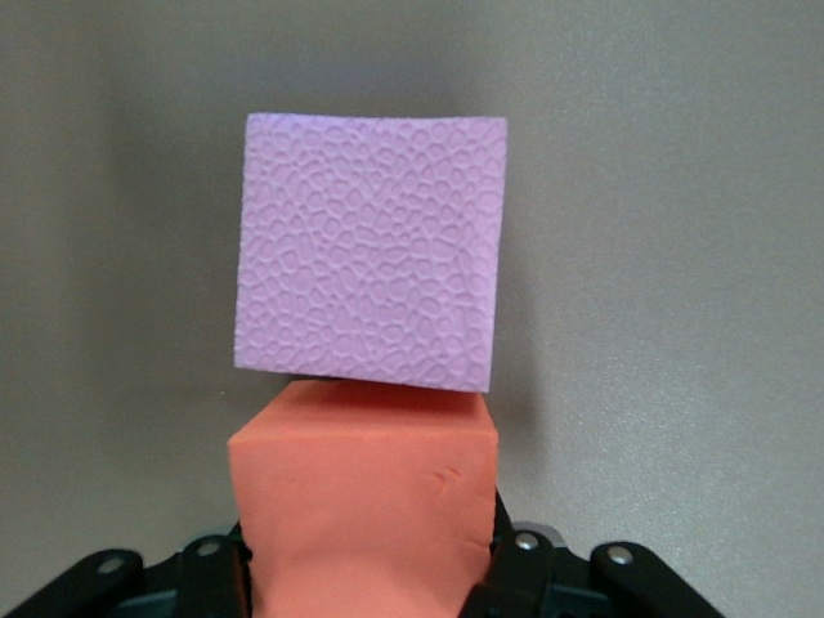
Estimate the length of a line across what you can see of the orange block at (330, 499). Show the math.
True span ~ 5.9 cm
Endpoints: (237, 499), (493, 499)
Span in the image = 493 - 237 = 256 px
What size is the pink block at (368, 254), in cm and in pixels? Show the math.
True span ~ 5.8 cm
Endpoints: (361, 379), (377, 118)
Span in the image = sqrt((377 - 361)**2 + (379 - 118)**2) = 261 px
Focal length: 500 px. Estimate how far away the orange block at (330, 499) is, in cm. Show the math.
Depth = focal length * true span / span in the image = 500 * 5.9 / 256 = 11.5 cm
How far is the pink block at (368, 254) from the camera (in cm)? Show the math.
Depth = focal length * true span / span in the image = 500 * 5.8 / 261 = 11.1 cm
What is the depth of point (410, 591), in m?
0.12
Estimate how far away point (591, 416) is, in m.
0.17
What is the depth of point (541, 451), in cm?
16.9
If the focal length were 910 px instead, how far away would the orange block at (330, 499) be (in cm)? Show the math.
Depth = focal length * true span / span in the image = 910 * 5.9 / 256 = 21.0 cm
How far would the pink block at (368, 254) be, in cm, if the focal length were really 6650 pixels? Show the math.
Depth = focal length * true span / span in the image = 6650 * 5.8 / 261 = 147.8 cm
